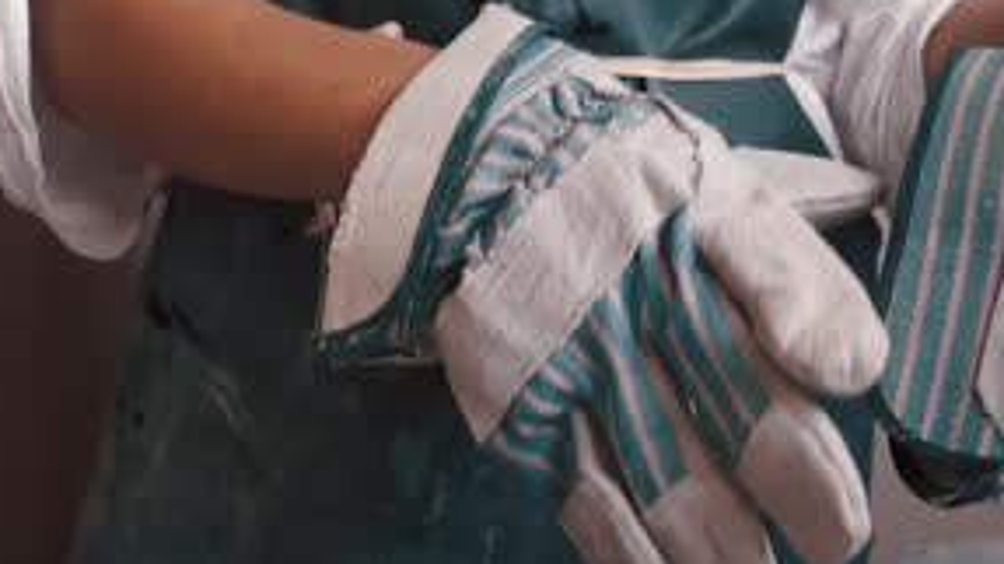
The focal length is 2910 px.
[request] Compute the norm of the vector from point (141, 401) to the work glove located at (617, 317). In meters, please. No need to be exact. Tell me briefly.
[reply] Just about 0.4 m.
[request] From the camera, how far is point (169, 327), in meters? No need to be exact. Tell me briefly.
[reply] About 1.5 m from the camera.
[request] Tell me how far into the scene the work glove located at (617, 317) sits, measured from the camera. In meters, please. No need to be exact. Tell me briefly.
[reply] 1.1 m.
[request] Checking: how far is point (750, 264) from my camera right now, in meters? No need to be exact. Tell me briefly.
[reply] 1.1 m.
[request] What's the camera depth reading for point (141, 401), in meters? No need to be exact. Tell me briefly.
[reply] I'd say 1.5 m.
